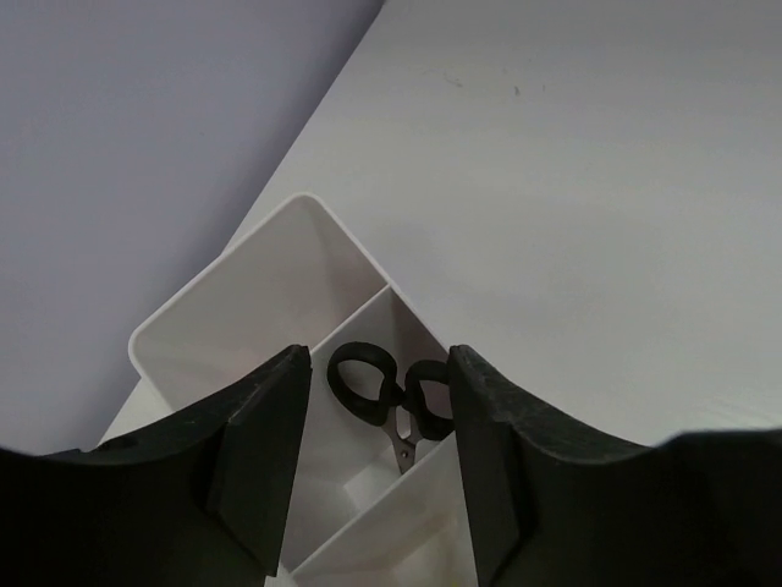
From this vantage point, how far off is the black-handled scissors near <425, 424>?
Roughly 17.5 cm.
